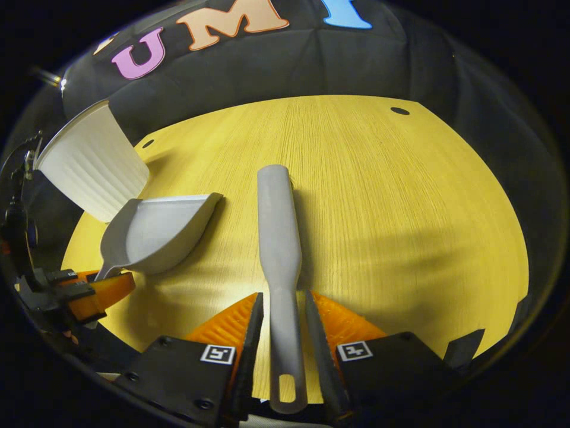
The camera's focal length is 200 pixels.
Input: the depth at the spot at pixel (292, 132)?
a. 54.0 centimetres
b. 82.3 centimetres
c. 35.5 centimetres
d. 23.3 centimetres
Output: c. 35.5 centimetres
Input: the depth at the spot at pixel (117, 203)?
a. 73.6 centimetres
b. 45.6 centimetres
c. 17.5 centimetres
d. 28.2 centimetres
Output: d. 28.2 centimetres
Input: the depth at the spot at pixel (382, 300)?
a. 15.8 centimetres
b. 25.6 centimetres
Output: a. 15.8 centimetres
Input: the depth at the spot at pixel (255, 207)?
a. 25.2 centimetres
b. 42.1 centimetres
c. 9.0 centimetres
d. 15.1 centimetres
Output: a. 25.2 centimetres
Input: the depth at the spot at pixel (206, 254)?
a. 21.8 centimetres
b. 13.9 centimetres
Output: a. 21.8 centimetres
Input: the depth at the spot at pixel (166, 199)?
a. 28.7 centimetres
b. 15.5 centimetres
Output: a. 28.7 centimetres
